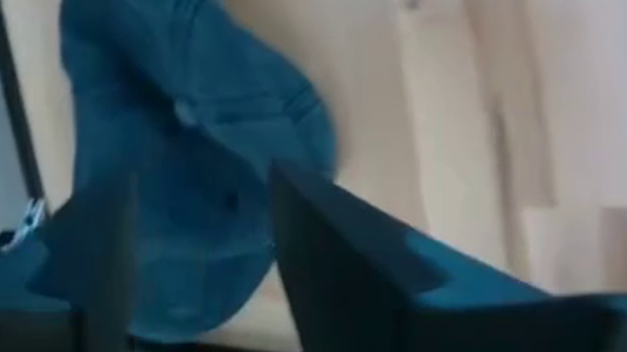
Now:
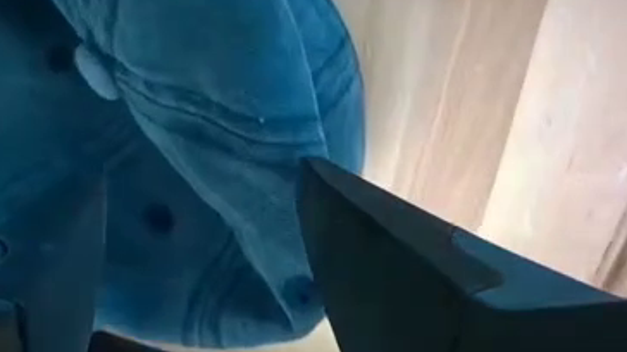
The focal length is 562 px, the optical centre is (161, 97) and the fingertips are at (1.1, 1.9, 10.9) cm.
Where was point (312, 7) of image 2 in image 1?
[288, 71]
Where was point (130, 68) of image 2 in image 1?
[201, 99]
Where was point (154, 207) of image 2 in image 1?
[226, 189]
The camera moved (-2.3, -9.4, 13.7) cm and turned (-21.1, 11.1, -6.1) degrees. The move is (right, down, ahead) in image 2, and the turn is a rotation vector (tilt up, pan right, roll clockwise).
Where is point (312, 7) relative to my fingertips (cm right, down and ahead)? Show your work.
Match in image 1: (288, 71)
Lens distortion: small
Without the rotation = (288, 71) rotated by (21.1, -11.1, 6.1) degrees = (196, -138)
Disparity in y = -138 - 7 = -145 px
Pixels from centre = -138 - 97 = -235 px
Depth = (focal length × move down - pixels from centre × move ahead) / disparity = (562 × (-9.4) - (-235) × 13.7) / (-145) = (-5282.8 - (-3219.5)) / (-145) = -2063.3 / (-145) = 14.2 cm
Right of the camera = (x - centre x) × depth / focal length = (312 - 161) × 14.2 / 562 = 3.8 cm
Down from the camera = (y - centre y) × depth / focal length = (7 - 97) × 14.2 / 562 = -2.3 cm
Offset = (right, down, depth) - fingertips = (3.8, -2.3, 14.2) - (1.1, 1.9, 10.9) = (2.7, -4.2, 3.3) cm
If I closed now, would that point be between the fingertips? no
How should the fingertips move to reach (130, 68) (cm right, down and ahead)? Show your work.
Match in image 1: (201, 99)
Lens distortion: small
Without the rotation = (201, 99) rotated by (21.1, -11.1, 6.1) degrees = (101, -120)
Disparity in y = -120 - 68 = -188 px
Pixels from centre = -120 - 97 = -217 px
Depth = (focal length × move down - pixels from centre × move ahead) / disparity = (562 × (-9.4) - (-217) × 13.7) / (-188) = (-5282.8 - (-2972.9)) / (-188) = -2309.9 / (-188) = 12.3 cm
Right of the camera = (x - centre x) × depth / focal length = (130 - 161) × 12.3 / 562 = -0.7 cm
Down from the camera = (y - centre y) × depth / focal length = (68 - 97) × 12.3 / 562 = -0.6 cm
Offset = (right, down, depth) - fingertips = (-0.7, -0.6, 12.3) - (1.1, 1.9, 10.9) = (-1.8, -2.5, 1.4) cm
If I closed now, would that point be between the fingertips? no
